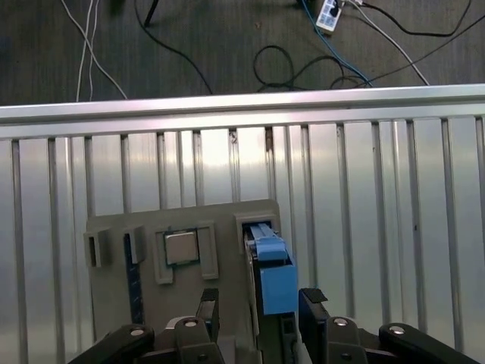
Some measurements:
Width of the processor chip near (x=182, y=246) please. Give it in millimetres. 32 millimetres.
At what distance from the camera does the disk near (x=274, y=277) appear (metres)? 0.171 metres.
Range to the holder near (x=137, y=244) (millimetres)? 302 millimetres.
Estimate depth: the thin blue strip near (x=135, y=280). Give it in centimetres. 30.6 centimetres.
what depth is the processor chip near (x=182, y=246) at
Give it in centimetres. 31.1 centimetres.
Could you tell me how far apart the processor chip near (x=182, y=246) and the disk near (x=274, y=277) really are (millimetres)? 161 millimetres.
